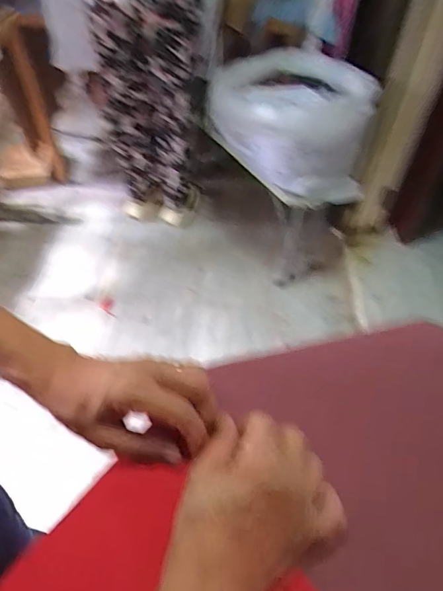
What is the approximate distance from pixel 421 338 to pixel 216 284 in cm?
114.6

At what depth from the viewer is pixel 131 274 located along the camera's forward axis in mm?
1558

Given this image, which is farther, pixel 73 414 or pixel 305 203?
pixel 305 203

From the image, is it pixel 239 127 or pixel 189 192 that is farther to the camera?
pixel 189 192

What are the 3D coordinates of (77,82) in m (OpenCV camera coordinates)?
(-0.797, -1.177, 2.212)

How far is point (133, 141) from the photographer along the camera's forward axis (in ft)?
4.942

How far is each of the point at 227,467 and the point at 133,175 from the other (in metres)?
1.570

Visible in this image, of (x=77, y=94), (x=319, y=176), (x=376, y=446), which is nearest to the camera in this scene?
(x=376, y=446)

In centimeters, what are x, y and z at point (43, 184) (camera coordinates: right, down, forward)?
(-87.9, -55.0, 197.0)

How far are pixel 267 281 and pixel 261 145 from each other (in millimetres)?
526

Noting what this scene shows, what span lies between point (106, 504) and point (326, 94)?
1446 millimetres

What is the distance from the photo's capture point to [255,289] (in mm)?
1539

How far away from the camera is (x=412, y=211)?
1610 mm

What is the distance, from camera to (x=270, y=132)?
118.1 cm

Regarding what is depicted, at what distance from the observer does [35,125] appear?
1.685 metres

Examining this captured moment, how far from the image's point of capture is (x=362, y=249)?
5.255 ft

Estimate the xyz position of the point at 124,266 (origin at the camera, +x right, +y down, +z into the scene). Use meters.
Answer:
(-0.384, -0.114, 1.583)

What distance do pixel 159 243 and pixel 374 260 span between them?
0.870m

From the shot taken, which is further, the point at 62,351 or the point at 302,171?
the point at 302,171

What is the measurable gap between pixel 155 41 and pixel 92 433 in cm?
123.3

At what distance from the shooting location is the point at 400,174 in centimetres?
156.9

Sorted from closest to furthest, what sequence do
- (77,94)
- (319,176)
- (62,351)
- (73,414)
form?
(73,414) → (62,351) → (319,176) → (77,94)

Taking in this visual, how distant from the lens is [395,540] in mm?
452
